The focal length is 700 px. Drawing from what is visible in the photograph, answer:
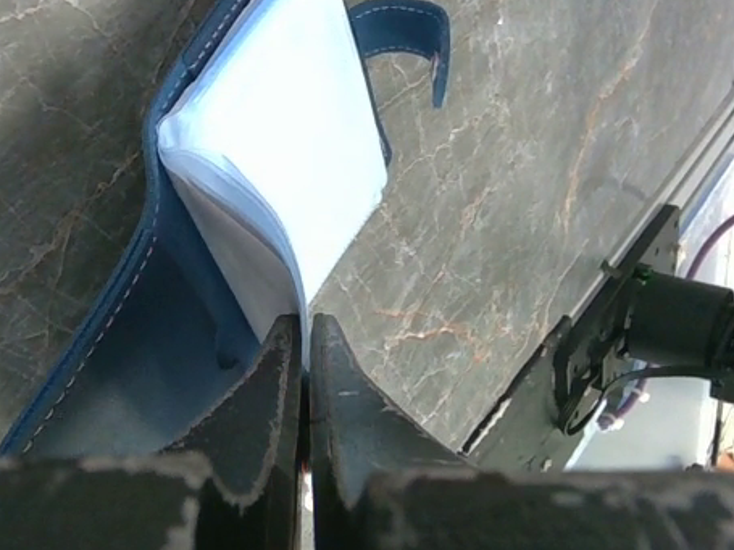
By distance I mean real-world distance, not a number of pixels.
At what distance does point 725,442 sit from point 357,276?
944 mm

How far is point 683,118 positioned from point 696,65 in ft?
0.131

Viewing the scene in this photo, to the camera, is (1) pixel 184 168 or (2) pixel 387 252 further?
(2) pixel 387 252

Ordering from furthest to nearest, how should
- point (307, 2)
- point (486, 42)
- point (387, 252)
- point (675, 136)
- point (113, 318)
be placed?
point (675, 136)
point (486, 42)
point (387, 252)
point (307, 2)
point (113, 318)

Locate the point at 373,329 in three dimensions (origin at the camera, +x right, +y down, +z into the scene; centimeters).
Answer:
(0.2, 2.1, 27.4)

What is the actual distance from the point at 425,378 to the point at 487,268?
2.47 inches

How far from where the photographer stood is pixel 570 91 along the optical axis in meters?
0.366

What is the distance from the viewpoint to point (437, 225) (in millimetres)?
293

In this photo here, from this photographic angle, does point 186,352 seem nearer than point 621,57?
Yes

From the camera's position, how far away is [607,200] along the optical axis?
17.60 inches

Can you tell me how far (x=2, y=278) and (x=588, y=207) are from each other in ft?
1.137

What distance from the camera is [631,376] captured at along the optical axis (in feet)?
1.633

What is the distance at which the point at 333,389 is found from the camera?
3.96 inches

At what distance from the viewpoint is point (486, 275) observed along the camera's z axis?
0.338 metres

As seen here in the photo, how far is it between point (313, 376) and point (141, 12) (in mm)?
107

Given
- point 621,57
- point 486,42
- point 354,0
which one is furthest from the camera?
point 621,57

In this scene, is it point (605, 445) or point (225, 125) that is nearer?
point (225, 125)

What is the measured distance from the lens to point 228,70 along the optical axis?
14.9 cm

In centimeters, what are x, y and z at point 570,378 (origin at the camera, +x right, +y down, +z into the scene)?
(12.4, 6.3, 44.3)

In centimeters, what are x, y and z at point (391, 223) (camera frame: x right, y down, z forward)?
(0.9, -2.0, 26.6)

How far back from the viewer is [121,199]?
17.1 centimetres

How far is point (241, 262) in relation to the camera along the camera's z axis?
0.155 m

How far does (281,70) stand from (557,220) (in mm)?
260
